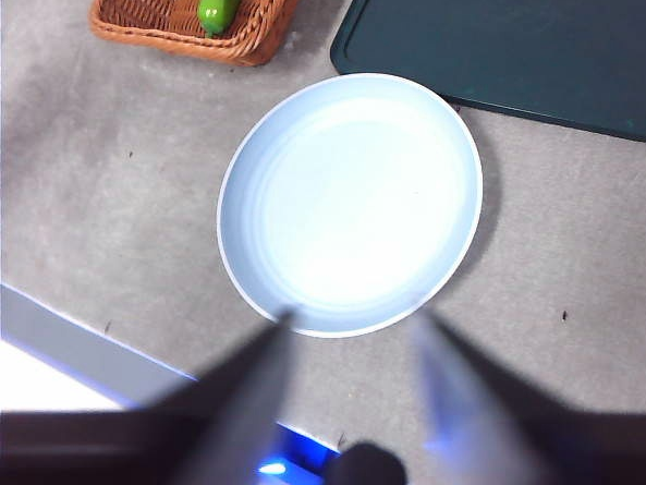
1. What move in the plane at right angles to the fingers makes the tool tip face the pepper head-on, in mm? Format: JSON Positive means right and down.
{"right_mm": -119, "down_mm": -94}
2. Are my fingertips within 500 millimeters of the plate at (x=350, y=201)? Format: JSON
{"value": true}
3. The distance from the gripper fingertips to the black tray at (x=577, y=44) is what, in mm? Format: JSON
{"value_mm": 318}
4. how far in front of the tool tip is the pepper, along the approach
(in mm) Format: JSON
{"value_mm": 363}
